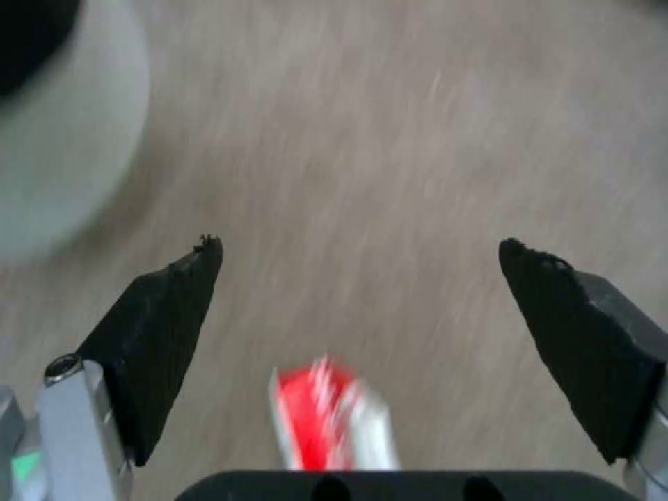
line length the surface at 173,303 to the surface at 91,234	37.7 centimeters.
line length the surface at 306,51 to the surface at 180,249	32.8 centimeters.
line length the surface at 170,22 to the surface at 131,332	59.9 centimeters.
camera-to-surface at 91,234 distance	38.2 centimeters.
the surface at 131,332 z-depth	7.4 centimeters.
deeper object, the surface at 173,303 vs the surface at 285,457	The surface at 285,457.
